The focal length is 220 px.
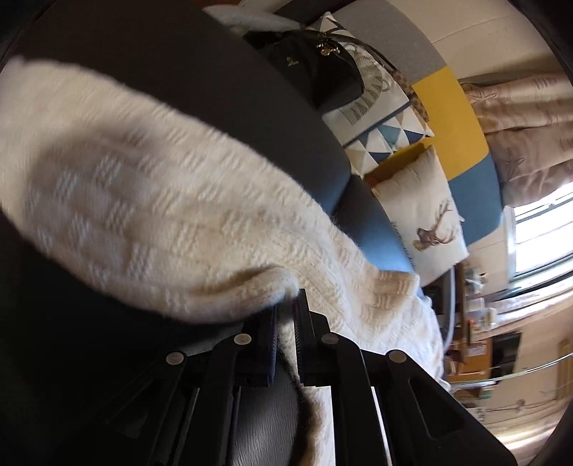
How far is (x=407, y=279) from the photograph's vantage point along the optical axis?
0.596ft

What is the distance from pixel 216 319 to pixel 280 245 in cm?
5.5

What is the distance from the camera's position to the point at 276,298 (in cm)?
10.6

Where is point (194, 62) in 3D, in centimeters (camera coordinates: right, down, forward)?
(-8.2, -16.7, 14.4)

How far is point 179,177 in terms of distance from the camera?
0.10 meters

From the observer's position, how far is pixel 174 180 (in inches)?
3.90

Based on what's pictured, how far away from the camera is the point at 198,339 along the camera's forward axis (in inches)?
3.70

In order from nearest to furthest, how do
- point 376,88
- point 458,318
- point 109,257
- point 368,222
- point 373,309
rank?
point 109,257
point 373,309
point 368,222
point 376,88
point 458,318

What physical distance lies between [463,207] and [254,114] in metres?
0.88

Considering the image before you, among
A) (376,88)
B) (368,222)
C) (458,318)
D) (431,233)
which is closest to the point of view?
(368,222)

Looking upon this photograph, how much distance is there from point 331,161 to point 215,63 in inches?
6.61

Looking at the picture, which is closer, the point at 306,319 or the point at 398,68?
the point at 306,319

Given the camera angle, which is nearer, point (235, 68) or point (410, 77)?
point (235, 68)

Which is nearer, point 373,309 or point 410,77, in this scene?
point 373,309

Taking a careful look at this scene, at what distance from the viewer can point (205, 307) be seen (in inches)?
3.69

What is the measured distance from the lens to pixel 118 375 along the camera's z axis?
6.3 cm

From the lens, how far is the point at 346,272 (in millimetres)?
165

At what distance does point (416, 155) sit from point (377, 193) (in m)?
0.20

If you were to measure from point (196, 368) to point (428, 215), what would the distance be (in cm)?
75.3

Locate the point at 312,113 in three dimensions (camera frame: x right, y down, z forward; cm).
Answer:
(3.9, -16.3, 24.6)

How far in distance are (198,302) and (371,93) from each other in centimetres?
63.4

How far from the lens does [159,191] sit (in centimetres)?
9.3

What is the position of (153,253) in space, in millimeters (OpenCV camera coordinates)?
(-57, 5, 86)
